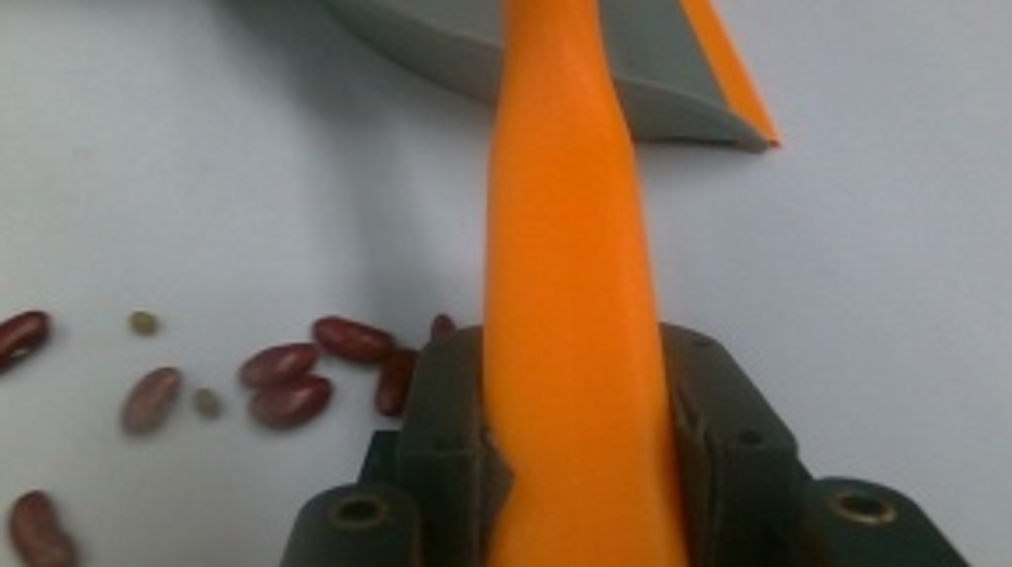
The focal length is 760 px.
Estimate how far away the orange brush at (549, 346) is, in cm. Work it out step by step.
Physical span: about 2.1 cm
Edges: (484, 346), (663, 346)
Apparent span = 663 - 484 = 179 px
Depth = focal length * physical span / apparent span = 760 * 2.1 / 179 = 8.9 cm
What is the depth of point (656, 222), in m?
0.196
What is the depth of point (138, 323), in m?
0.157
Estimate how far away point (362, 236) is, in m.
0.179
